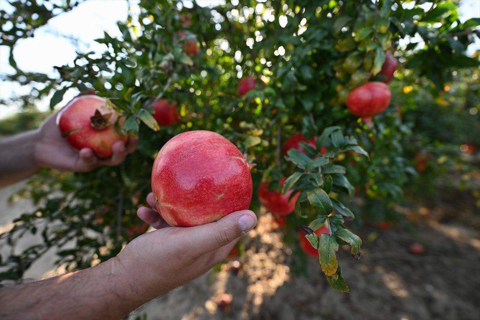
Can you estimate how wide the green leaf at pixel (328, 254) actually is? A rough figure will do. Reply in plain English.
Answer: Just about 2 cm.
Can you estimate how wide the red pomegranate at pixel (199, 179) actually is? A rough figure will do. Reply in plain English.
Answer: Just about 10 cm.
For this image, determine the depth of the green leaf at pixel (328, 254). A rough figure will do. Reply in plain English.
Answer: Approximately 26 cm.
